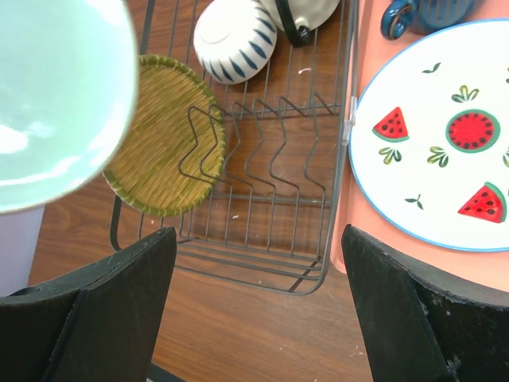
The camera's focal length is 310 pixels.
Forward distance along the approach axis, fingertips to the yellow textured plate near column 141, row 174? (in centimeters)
15.2 centimeters

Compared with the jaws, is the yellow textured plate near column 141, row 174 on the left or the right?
left

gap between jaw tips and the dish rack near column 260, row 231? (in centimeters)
24.4 centimeters

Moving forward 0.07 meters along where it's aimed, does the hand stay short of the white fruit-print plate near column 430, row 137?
yes

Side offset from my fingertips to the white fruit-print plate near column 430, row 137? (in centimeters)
right 16.1 centimeters

